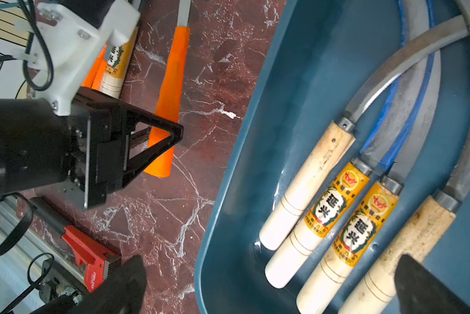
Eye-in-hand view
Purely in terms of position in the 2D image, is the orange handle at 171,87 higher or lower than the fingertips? Higher.
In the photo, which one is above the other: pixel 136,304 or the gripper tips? The gripper tips.
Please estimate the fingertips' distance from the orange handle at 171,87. 203 mm.
